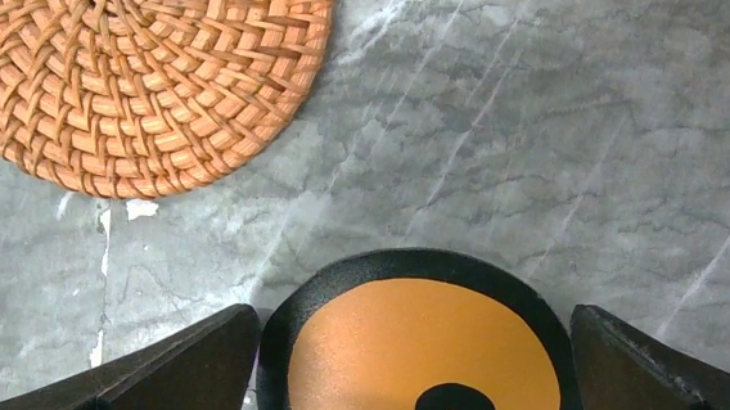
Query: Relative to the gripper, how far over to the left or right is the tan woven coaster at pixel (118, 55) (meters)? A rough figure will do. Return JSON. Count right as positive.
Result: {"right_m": -0.07}
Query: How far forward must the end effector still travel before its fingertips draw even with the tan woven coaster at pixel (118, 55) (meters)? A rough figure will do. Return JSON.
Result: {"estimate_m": 0.04}
